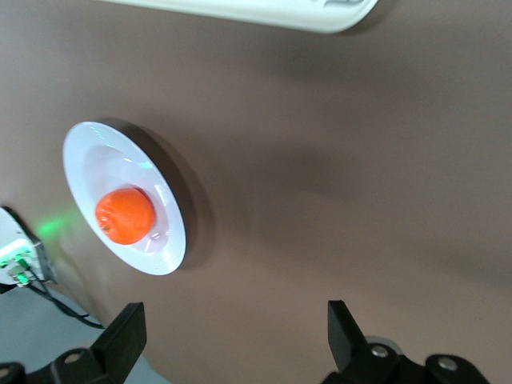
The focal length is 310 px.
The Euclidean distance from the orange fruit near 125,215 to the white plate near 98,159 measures 0.09 meters.
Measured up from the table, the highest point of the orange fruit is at 0.06 meters.
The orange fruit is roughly 0.07 meters across.
